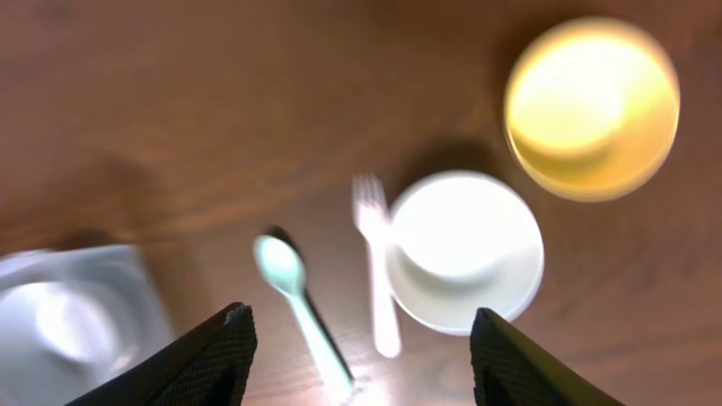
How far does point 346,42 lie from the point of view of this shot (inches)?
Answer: 12.6
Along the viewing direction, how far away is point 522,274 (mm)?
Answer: 289
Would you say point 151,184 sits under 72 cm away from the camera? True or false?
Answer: true
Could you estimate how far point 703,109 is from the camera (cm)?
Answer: 29.8
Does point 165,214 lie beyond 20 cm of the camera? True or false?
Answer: true
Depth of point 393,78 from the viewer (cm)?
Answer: 31.8
